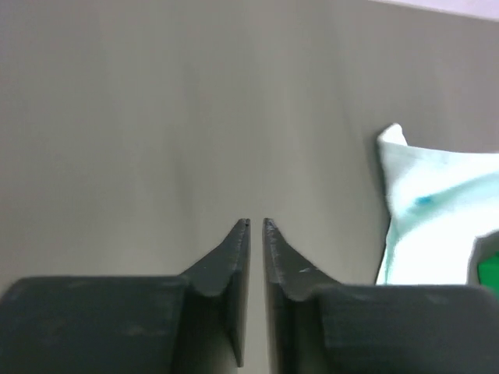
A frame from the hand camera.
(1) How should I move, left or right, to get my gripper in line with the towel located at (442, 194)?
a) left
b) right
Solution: b
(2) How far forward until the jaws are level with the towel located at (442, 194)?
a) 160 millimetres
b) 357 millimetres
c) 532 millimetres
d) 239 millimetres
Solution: a
